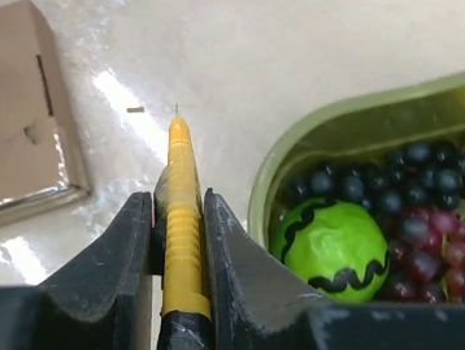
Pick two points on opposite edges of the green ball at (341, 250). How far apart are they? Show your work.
Physical size: about 7.6 cm
Opposite edges: (291, 211), (382, 282)
Apparent size = sqrt((382 - 291)^2 + (282 - 211)^2) = 115 px
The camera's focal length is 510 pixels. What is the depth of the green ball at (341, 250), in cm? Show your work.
Distance from the camera = focal length * physical size / apparent size = 510 * 7.6 / 115 = 33.7 cm
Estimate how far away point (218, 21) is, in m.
0.505
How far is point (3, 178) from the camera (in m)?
0.419
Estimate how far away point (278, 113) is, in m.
0.474
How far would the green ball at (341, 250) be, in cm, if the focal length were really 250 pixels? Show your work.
Distance from the camera = focal length * physical size / apparent size = 250 * 7.6 / 115 = 16.5 cm
